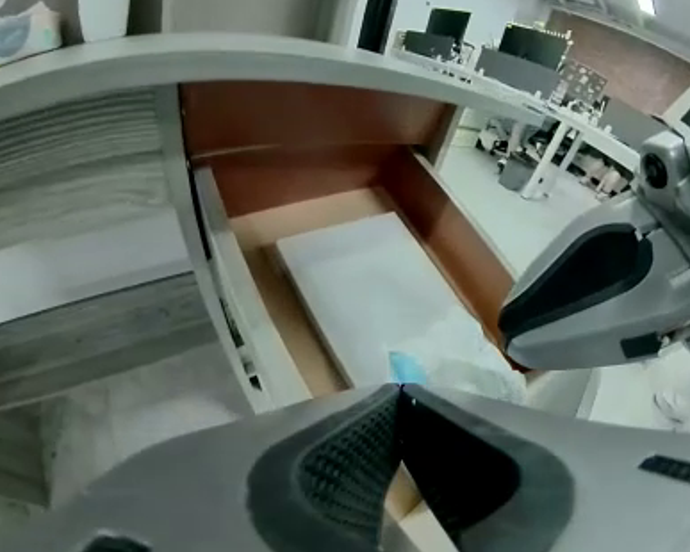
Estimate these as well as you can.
Operator: Where in the image can you see any drawer?
Robot: (441, 219)
Operator: Determine the distance from the point at (453, 294) to the point at (548, 260). Roughly is fine. Use a full sentence.
Robot: distance from the point at (453, 294) to the point at (548, 260) is roughly 93 mm
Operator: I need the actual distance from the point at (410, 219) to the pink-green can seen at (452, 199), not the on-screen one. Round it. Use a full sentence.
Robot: This image doesn't seem to have a pink-green can in it.
